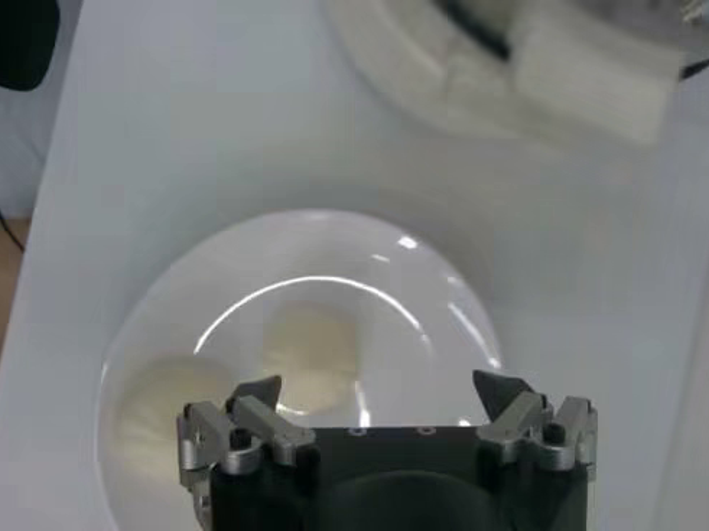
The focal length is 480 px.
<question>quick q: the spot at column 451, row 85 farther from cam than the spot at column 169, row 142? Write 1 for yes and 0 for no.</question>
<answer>0</answer>
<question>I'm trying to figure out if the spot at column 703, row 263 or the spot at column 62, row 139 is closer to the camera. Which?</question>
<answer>The spot at column 62, row 139</answer>
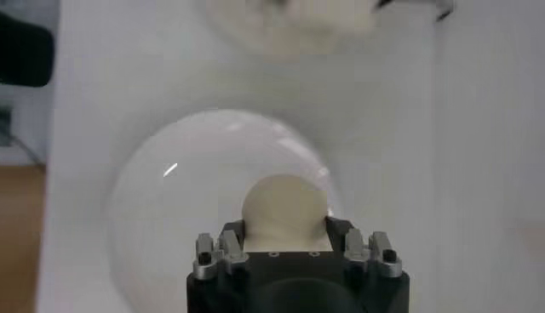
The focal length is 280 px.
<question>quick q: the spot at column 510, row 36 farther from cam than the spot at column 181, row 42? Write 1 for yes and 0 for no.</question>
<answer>1</answer>
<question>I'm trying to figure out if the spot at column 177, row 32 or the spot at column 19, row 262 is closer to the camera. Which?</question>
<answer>The spot at column 177, row 32</answer>
